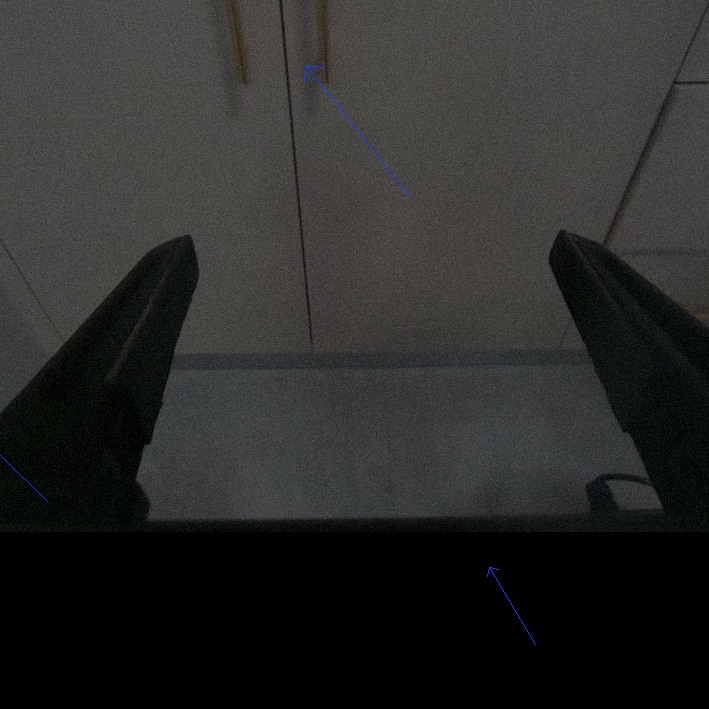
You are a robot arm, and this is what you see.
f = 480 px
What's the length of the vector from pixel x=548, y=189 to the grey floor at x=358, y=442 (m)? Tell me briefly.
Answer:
Close to 0.477 metres.
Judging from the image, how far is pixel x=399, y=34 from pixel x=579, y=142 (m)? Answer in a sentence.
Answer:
It comes to 0.238 metres.
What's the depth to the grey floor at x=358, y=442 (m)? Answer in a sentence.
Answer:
It's 0.770 metres away.
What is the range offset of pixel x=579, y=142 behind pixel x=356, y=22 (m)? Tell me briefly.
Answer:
0.089 metres farther.
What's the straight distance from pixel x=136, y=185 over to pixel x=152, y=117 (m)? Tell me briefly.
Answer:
Around 0.094 metres.
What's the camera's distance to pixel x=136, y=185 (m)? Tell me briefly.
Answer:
Looks like 0.565 metres.
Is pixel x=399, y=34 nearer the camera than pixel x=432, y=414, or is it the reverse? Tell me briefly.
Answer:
Looks like pixel x=399, y=34.
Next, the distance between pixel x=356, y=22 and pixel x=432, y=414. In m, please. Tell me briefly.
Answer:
Looks like 0.611 metres.
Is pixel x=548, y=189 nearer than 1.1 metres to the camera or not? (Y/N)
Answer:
Y.
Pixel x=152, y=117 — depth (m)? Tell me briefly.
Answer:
About 0.510 metres.
